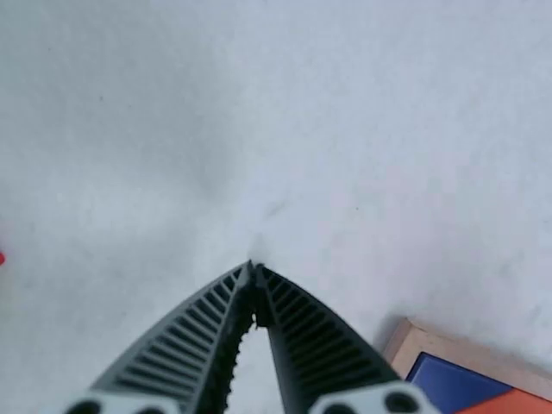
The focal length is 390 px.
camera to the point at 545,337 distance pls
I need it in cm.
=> 17.4 cm.
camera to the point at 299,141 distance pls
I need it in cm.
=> 14.6 cm.
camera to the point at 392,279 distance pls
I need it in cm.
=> 16.2 cm.
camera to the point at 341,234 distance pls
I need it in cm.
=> 15.6 cm.
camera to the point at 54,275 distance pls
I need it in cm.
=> 15.4 cm.
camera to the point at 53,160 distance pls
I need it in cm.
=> 14.4 cm.
